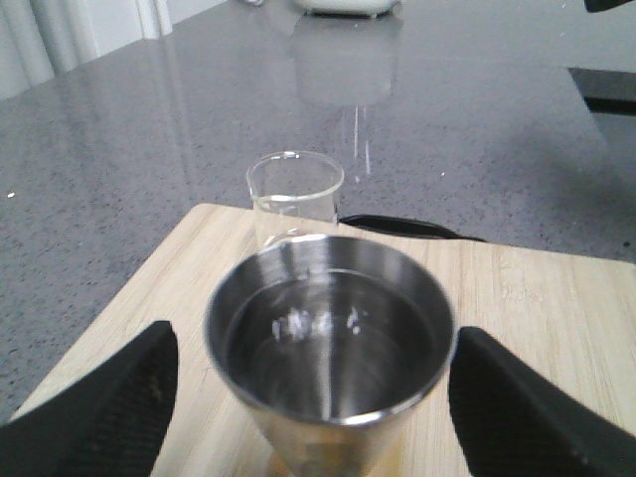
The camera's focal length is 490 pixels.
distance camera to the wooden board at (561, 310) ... 10.0 inches
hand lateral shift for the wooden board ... 5.0 inches to the right
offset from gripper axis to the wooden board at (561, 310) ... 5.0 inches to the right and 2.4 inches down
